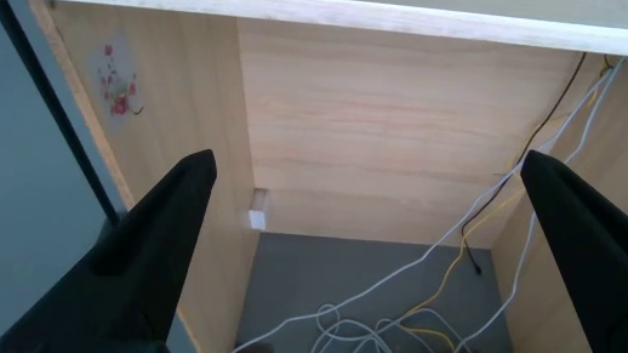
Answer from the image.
Of the spot at <481, 225> and the spot at <597, 166>, which is a longer way from the camera? Answer: the spot at <481, 225>
Which is farther out, the spot at <257, 64> or the spot at <292, 248>? Answer: the spot at <292, 248>
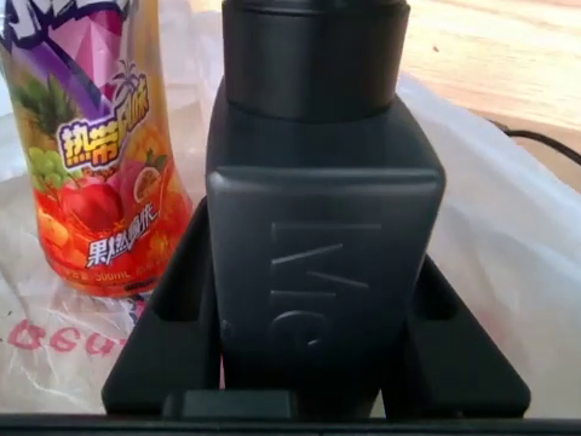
Of the spot at <38, 133> and the spot at <471, 259>, which is a longer way from the camera? Answer: the spot at <471, 259>
Which is farther out, the spot at <15, 264> or the spot at <258, 355>? Answer: the spot at <15, 264>
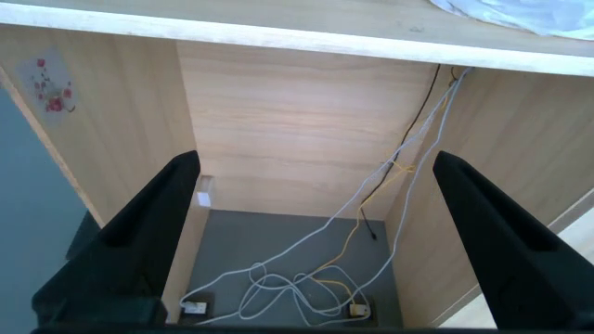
Of the spot at <50, 33> and the spot at <399, 297>, which is a longer way from the camera? Answer: the spot at <399, 297>
Which is farther out, the spot at <505, 167> or the spot at <89, 69>? Answer: the spot at <505, 167>
